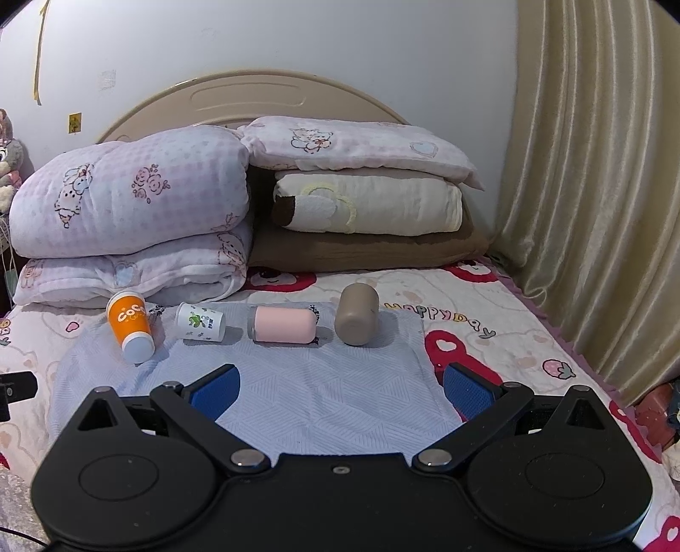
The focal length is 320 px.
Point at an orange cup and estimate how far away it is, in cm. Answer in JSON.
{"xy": [130, 327], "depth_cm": 45.3}
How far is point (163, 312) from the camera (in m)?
0.589
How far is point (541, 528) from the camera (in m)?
0.033
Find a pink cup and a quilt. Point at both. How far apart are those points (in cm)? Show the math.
Pink cup: at (283, 325), depth ≈ 52.3 cm
Quilt: at (489, 306), depth ≈ 73.2 cm
Offset across the image ≈ 46.8 cm
Depth offset = 73.2 − 52.3 = 20.9 cm
Straight-line distance = √(offset across the image² + depth offset²) = √(46.8² + 20.9²) = 51.3 cm
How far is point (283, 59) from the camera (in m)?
0.872
